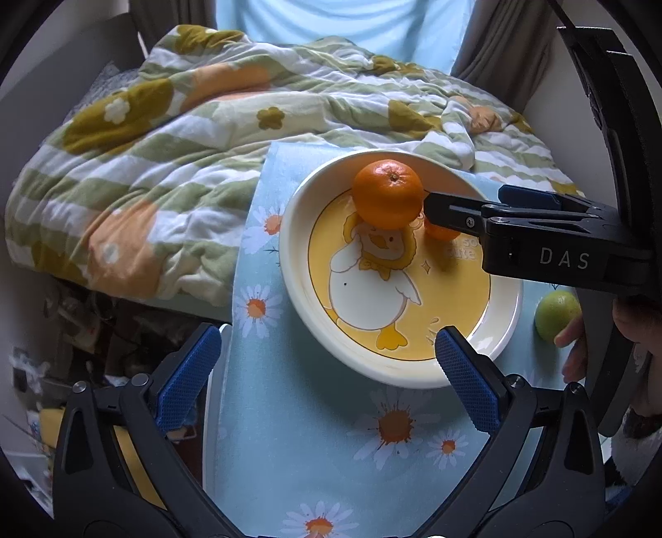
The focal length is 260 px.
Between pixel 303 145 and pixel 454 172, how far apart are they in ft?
0.534

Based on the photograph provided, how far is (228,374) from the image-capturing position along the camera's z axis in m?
0.147

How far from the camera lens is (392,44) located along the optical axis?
991 mm

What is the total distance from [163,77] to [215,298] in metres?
0.735

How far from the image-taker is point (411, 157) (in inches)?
8.62

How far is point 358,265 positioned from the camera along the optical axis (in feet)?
0.629

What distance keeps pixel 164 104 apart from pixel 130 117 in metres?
0.101

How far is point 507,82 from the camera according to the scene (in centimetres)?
90.8

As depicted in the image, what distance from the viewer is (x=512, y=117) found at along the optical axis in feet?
2.524

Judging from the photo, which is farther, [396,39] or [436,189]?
[396,39]

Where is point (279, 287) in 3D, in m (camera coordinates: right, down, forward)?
(-0.037, 0.025, 0.184)

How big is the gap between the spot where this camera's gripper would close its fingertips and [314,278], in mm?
54

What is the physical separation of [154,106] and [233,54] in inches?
10.91

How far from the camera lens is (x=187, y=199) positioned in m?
0.433

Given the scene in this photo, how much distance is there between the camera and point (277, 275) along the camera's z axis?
18.9 cm

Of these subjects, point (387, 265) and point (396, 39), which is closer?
point (387, 265)

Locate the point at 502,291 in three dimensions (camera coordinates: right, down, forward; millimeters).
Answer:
(145, 33, 177)

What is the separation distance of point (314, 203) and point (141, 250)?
38.2 cm

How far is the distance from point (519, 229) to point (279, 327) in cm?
15.4

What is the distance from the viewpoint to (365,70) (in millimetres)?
782

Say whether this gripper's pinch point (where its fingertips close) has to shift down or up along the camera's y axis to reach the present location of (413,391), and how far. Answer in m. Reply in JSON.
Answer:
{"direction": "down", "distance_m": 0.065}

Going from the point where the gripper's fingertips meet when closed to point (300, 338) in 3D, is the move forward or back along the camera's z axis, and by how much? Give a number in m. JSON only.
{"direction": "forward", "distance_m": 0.038}

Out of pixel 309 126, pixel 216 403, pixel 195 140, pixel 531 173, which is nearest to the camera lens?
pixel 216 403

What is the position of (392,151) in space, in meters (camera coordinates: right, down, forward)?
(0.057, -0.093, 0.216)

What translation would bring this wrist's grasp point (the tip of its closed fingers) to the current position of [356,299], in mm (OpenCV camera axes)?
(20, -2, 48)

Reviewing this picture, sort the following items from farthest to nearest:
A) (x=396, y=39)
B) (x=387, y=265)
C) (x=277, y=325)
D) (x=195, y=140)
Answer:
1. (x=396, y=39)
2. (x=195, y=140)
3. (x=387, y=265)
4. (x=277, y=325)

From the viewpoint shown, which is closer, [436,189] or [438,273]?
[438,273]
